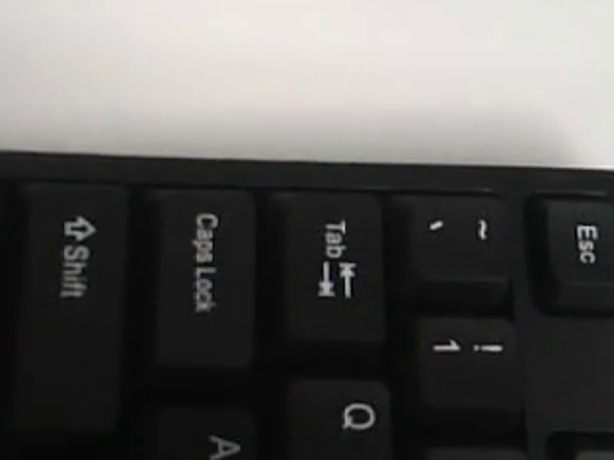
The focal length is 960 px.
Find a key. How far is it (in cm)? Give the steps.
Pixel: (71, 312)
Endpoints: (63, 440), (79, 185)
Apparent size = sqrt((79 - 63)**2 + (440 - 185)**2) = 256 px
Physical size ~ 3.8 cm
Distance from the camera = focal length * physical size / apparent size = 960 * 3.8 / 256 = 14.2 cm
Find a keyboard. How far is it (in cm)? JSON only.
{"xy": [10, 342], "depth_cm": 13.5}
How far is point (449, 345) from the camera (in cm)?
13.6
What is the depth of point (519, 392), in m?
0.135
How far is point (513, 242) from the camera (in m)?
0.145
